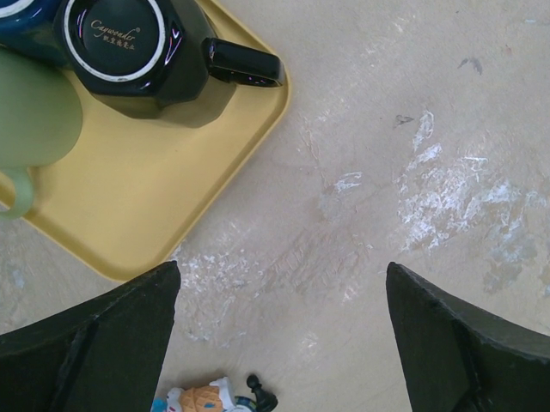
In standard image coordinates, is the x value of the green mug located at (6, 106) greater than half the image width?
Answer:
no
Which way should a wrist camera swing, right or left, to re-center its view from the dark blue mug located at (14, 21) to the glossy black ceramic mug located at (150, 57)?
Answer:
right
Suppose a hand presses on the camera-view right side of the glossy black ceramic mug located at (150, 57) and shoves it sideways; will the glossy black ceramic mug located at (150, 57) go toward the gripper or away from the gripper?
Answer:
away from the gripper
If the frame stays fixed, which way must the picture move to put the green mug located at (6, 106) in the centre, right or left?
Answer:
right
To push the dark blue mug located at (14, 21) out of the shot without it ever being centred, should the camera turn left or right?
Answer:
right
